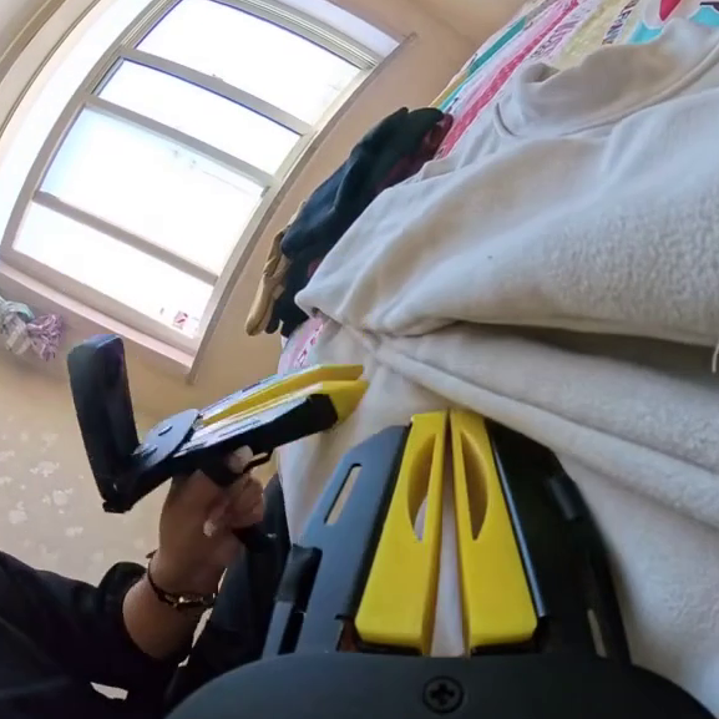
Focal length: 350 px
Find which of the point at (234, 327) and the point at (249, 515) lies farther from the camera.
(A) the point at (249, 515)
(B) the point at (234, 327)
B
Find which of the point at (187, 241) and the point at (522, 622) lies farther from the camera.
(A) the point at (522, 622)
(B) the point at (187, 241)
B
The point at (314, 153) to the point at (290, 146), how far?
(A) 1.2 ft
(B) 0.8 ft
B
